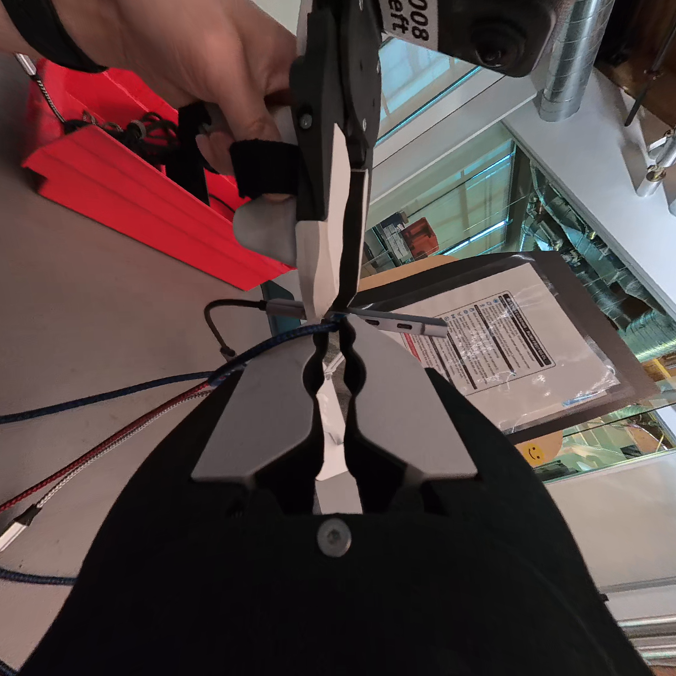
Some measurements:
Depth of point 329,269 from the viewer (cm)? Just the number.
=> 14.3
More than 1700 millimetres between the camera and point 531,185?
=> yes
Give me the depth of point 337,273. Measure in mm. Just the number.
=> 151
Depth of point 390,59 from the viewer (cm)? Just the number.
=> 252.1
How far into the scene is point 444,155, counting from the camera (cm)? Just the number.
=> 295.4
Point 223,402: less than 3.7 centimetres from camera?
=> no
